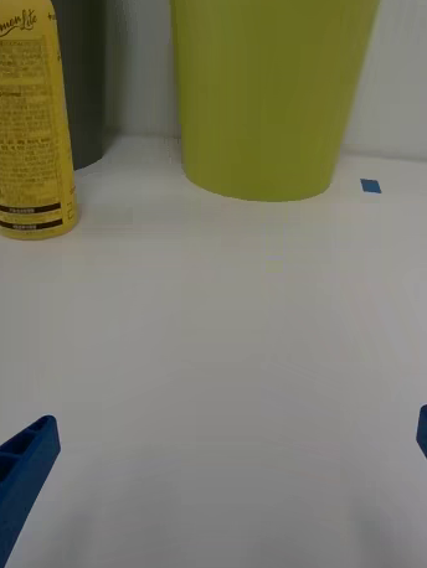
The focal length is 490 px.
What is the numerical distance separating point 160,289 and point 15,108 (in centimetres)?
14.9

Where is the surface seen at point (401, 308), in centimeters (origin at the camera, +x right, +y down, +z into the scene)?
(12.7, 1.6, 32.1)

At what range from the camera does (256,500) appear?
19.9cm

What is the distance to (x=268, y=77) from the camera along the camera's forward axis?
0.396 metres

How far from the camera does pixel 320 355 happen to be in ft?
0.910

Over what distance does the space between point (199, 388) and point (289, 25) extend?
290mm

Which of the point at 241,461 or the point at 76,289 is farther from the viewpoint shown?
the point at 76,289

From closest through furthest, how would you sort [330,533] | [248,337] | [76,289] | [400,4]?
[330,533], [248,337], [76,289], [400,4]

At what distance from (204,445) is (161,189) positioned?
0.309 meters

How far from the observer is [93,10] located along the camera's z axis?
445 mm

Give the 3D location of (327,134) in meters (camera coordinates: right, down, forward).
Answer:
(0.104, -0.137, 0.440)

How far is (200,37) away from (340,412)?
1.058 ft

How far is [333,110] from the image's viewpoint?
428 millimetres

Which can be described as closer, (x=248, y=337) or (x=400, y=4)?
(x=248, y=337)

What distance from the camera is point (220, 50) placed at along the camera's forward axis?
39.6 centimetres

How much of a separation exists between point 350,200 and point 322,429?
0.303m

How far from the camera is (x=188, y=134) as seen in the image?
474 millimetres

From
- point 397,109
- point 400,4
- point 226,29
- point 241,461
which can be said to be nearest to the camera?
point 241,461

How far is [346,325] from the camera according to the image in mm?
301

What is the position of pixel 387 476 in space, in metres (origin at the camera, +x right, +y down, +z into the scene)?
(0.077, 0.085, 0.209)

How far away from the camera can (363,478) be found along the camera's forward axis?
208mm

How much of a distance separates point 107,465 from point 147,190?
312 mm

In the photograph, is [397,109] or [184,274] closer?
[184,274]
